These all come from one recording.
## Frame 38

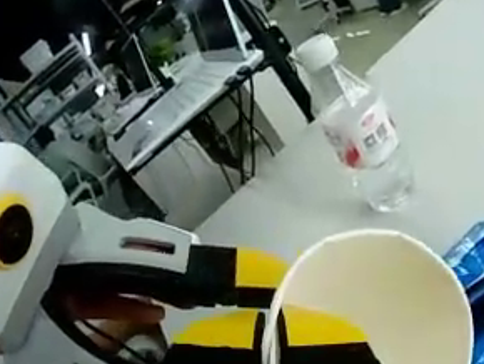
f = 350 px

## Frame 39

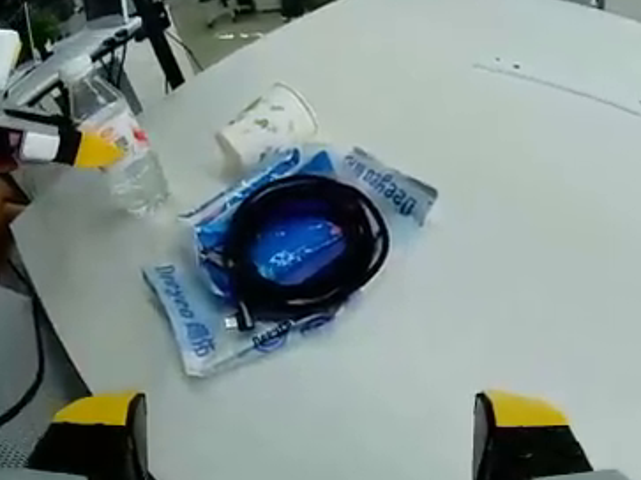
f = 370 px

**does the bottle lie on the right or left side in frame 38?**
right

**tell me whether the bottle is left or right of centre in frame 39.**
left

